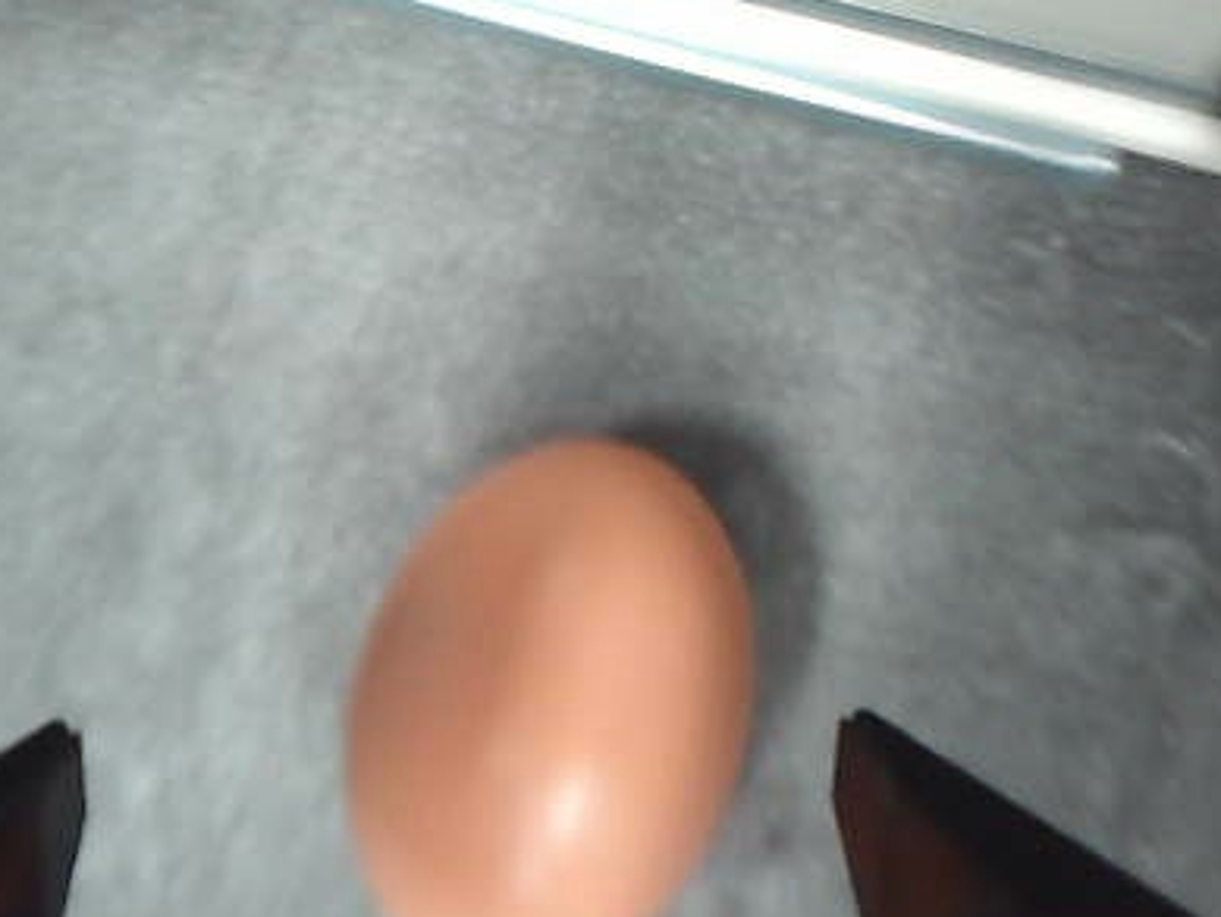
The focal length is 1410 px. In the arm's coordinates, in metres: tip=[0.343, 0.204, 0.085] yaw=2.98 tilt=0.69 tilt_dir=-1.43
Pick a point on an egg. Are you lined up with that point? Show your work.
Egg: at (554, 708)
Where the gripper would land, going straight down: (518, 773)
Offset right in the picture: about 0.004 m
Offset up in the picture: about 0.006 m
Picture right, in the arm's axes = (cos(yaw), sin(yaw)) = (cos(2.98), sin(2.98)) = (-0.987, 0.161)
Picture up, in the arm's axes = (-sin(yaw), cos(yaw)) = (-0.161, -0.987)
Move = offset right * picture right + offset up * picture up = 0.004 * (-0.987, 0.161) + 0.006 * (-0.161, -0.987) = (-0.005, -0.005) m
Goal = tip + move = (0.343, 0.204) + (-0.005, -0.005) = (0.338, 0.199) m
Length of the move = sqrt((-0.005)^2 + (-0.005)^2) = 0.007 m
Lined up (within 0.02 m)? 0.007 < 0.02, so yes
